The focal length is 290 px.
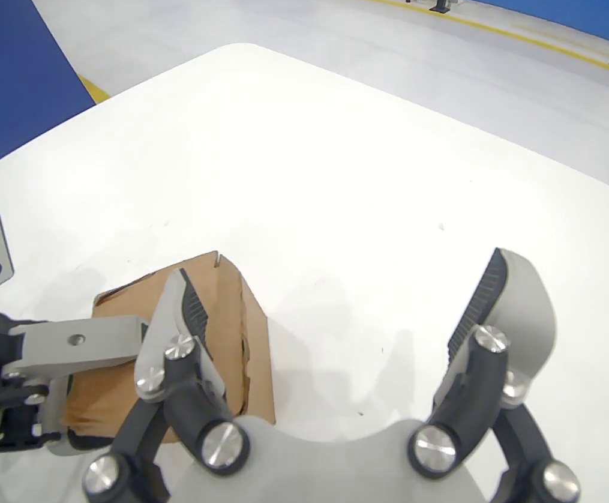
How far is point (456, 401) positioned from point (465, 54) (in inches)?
103.56

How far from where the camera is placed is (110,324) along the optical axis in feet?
0.465

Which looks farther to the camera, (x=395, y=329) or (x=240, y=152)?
(x=240, y=152)

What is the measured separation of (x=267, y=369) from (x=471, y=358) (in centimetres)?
15.9

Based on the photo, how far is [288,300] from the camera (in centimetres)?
25.0

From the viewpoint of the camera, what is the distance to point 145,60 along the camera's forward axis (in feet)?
6.987

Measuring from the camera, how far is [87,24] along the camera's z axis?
2.668 metres

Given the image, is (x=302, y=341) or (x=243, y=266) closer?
(x=302, y=341)

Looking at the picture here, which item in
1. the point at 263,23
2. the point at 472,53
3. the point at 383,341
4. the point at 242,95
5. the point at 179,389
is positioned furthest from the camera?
the point at 263,23

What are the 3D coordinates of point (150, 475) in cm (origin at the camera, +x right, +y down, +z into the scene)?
(-4.0, 5.8, 7.3)

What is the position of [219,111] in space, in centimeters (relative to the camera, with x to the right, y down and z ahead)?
(-11.7, -20.4, 41.9)

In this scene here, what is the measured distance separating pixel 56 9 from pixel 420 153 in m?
4.782

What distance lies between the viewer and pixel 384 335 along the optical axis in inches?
8.91

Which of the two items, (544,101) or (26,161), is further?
(544,101)

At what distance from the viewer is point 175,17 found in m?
2.603

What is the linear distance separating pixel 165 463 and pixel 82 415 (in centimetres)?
8.6

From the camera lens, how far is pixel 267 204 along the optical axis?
0.312m

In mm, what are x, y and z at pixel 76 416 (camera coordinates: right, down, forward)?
(-107, 77, 135)

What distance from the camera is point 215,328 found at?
14.0cm

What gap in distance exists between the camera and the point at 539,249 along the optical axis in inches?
10.20

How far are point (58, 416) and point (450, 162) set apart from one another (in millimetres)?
404

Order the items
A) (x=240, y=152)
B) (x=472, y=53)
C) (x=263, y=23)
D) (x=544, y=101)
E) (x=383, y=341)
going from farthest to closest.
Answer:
1. (x=263, y=23)
2. (x=472, y=53)
3. (x=544, y=101)
4. (x=240, y=152)
5. (x=383, y=341)

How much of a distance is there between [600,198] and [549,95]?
1.971 meters
